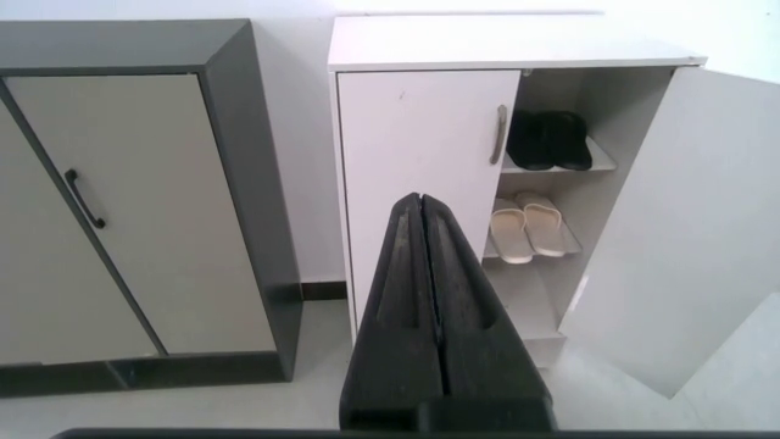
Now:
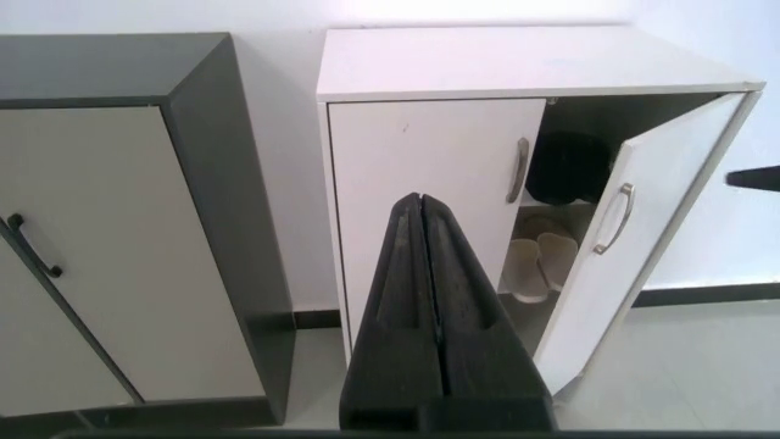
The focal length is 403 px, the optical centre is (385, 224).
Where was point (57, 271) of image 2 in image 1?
[101, 223]
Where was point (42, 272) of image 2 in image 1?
[87, 223]
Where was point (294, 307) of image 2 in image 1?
[301, 279]
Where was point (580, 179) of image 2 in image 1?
[558, 148]
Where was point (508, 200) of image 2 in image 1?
[490, 162]
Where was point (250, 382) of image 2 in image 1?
[263, 338]
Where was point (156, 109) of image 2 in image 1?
[194, 76]
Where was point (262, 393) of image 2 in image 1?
[274, 348]
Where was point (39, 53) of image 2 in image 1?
[88, 35]
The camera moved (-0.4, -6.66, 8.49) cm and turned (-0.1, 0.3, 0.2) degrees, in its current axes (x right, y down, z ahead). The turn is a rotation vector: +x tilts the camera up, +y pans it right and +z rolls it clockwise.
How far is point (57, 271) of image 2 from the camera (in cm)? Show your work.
In image 1: (101, 223)
Lens distortion: small
With the camera's turn undone = (101, 223) rotated by (0.1, -0.3, -0.2) degrees = (98, 223)
Parallax in y = 223 - 271 = -48 px
Pixels from centre = 223 - 224 = -1 px
Depth = (focal length · move down - pixels from centre · move ahead) / parallax = (403 · (-6.66) - (-1) · 8.49) / (-48) = (-2683.98 - (-8.49)) / (-48) = -2675.49 / (-48) = 55.7 cm
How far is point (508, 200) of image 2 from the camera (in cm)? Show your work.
In image 1: (490, 162)
Lens distortion: small
With the camera's turn undone = (490, 162) rotated by (0.1, -0.3, -0.2) degrees = (488, 161)
Parallax in y = 161 - 200 = -39 px
Pixels from centre = 161 - 224 = -63 px
Depth = (focal length · move down - pixels from centre · move ahead) / parallax = (403 · (-6.66) - (-63) · 8.49) / (-39) = (-2683.98 - (-534.87)) / (-39) = -2149.11 / (-39) = 55.1 cm
